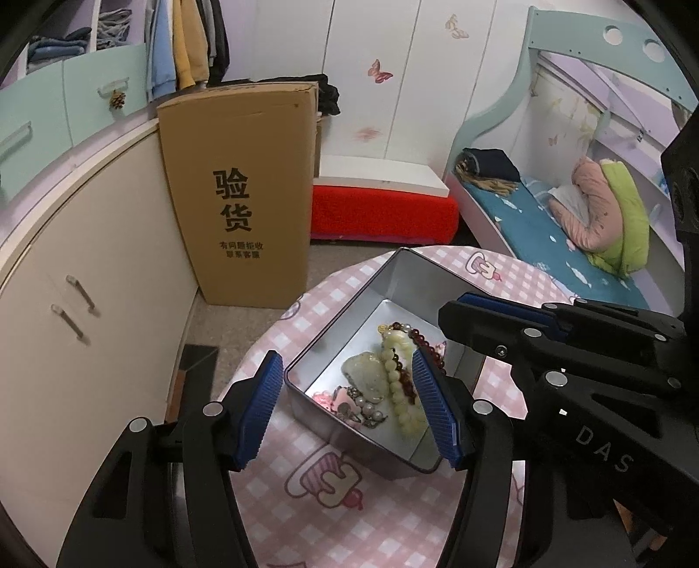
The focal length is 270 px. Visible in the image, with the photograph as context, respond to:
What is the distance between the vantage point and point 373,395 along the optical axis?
0.191 meters

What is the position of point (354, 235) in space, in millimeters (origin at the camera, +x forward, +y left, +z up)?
(1303, -45, 273)

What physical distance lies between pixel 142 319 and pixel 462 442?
2.670 feet

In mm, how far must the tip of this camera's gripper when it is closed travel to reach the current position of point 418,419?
93

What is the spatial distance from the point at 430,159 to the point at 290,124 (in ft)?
3.536

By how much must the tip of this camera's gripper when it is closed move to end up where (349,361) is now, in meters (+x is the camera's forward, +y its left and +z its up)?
(0.079, -0.004, -0.021)

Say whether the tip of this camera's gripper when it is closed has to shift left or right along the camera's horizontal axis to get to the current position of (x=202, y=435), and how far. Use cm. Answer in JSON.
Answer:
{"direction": "left", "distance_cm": 4.0}

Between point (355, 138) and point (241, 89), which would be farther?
point (355, 138)

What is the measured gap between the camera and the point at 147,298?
636 millimetres

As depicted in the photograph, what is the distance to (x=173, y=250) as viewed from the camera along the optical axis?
77.7 centimetres

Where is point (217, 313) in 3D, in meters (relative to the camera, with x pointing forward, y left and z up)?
(1.054, 0.542, -0.094)

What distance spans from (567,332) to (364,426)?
14.9cm

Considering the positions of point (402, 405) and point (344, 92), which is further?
point (344, 92)

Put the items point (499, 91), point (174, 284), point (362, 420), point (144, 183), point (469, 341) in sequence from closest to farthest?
point (469, 341) < point (362, 420) < point (144, 183) < point (174, 284) < point (499, 91)

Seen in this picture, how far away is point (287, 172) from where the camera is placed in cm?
68.9

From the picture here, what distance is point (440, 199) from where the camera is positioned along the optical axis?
120.4 centimetres

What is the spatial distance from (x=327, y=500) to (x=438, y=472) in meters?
0.083

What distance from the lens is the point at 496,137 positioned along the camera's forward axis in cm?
123.1

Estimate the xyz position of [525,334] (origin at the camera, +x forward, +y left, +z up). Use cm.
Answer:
(7.8, -6.3, -1.5)

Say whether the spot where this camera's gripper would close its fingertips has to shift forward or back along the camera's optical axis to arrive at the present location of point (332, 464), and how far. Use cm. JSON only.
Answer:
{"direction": "forward", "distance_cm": 2.9}

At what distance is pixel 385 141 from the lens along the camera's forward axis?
1.297m

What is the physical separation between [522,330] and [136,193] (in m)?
0.796

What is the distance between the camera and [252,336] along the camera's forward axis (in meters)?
1.013

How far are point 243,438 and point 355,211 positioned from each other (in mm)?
1207

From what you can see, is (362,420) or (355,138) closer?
(362,420)

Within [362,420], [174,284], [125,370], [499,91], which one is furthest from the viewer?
[499,91]

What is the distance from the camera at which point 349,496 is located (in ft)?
0.474
